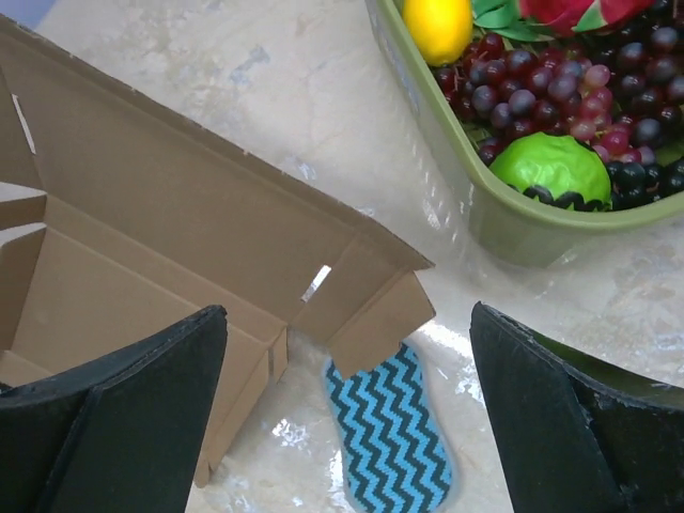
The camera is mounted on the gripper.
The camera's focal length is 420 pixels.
**Estimate the distance that separates the spot at (450, 359) and the spot at (626, 468).
(A) 0.502 m
(B) 0.820 m
(C) 0.308 m**
C

**Is the spot at (149, 432) more than 0.07 m from where the picture was taken?
(A) No
(B) Yes**
B

**How far is the spot at (562, 76) to the spot at (165, 26)?
(A) 0.347 m
(B) 0.493 m**
B

**Taking 0.15 m as the threshold, is the spot at (450, 359) beyond it from the camera?
(A) No
(B) Yes**
B

